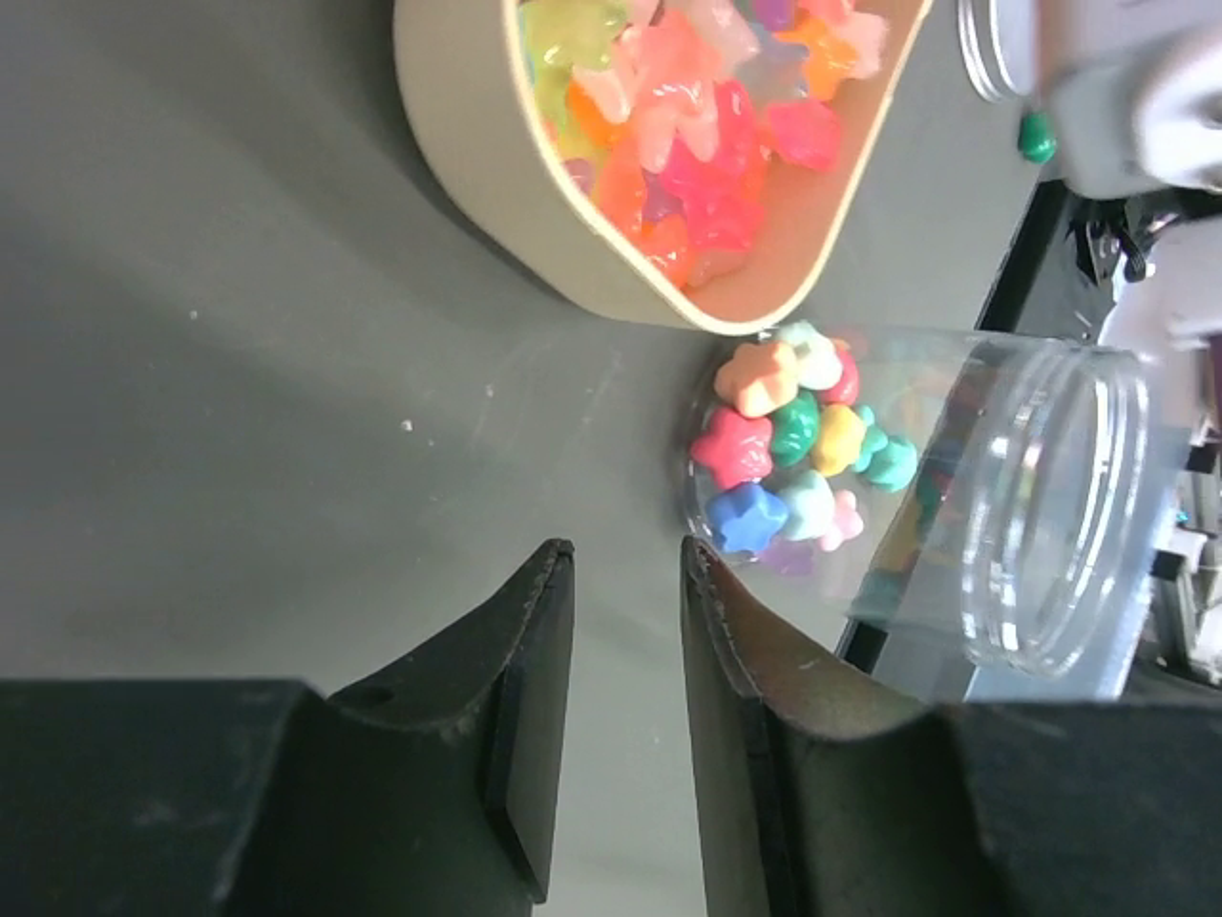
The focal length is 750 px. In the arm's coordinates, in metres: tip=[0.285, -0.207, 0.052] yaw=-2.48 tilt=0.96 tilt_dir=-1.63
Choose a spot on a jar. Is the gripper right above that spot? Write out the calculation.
Jar: pixel (1012, 545)
Where the gripper would land: (508, 514)
Error right in the image ≈ 0.072 m
Error up in the image ≈ -0.002 m
Image right, in the arm's axes = (cos(yaw), sin(yaw)) = (cos(-2.48), sin(-2.48)) = (-0.789, -0.614)
Image up, in the arm's axes = (-sin(yaw), cos(yaw)) = (0.614, -0.789)
Move = error right × image right + error up × image up = 0.072 × (-0.789, -0.614) + (-0.002) × (0.614, -0.789) = (-0.058, -0.043) m
Target = tip + move = (0.285, -0.207) + (-0.058, -0.043) = (0.227, -0.250) m
Distance to move = √((-0.058)² + (-0.043)²) = 0.072 m
Lined up (within 0.02 m)? 0.072 ≥ 0.02, so no
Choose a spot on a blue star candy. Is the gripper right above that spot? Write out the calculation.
Blue star candy: pixel (745, 514)
Where the gripper would land: (508, 514)
Error right in the image ≈ 0.067 m
Error up in the image ≈ -0.009 m
Image right, in the arm's axes = (cos(yaw), sin(yaw)) = (cos(-2.48), sin(-2.48)) = (-0.789, -0.614)
Image up, in the arm's axes = (-sin(yaw), cos(yaw)) = (0.614, -0.789)
Move = error right × image right + error up × image up = 0.067 × (-0.789, -0.614) + (-0.009) × (0.614, -0.789) = (-0.058, -0.034) m
Target = tip + move = (0.285, -0.207) + (-0.058, -0.034) = (0.227, -0.241) m
Distance to move = √((-0.058)² + (-0.034)²) = 0.067 m
Lined up (within 0.02 m)? 0.067 ≥ 0.02, so no
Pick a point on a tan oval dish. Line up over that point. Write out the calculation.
Tan oval dish: pixel (464, 85)
Where the gripper would land: (508, 514)
Error right in the image ≈ -0.027 m
Error up in the image ≈ 0.084 m
Image right, in the arm's axes = (cos(yaw), sin(yaw)) = (cos(-2.48), sin(-2.48)) = (-0.789, -0.614)
Image up, in the arm's axes = (-sin(yaw), cos(yaw)) = (0.614, -0.789)
Move = error right × image right + error up × image up = -0.027 × (-0.789, -0.614) + 0.084 × (0.614, -0.789) = (0.073, -0.050) m
Target = tip + move = (0.285, -0.207) + (0.073, -0.050) = (0.358, -0.257) m
Distance to move = √(0.073² + (-0.050)²) = 0.088 m
Lined up before the move (within 0.02 m)? 0.088 ≥ 0.02, so no
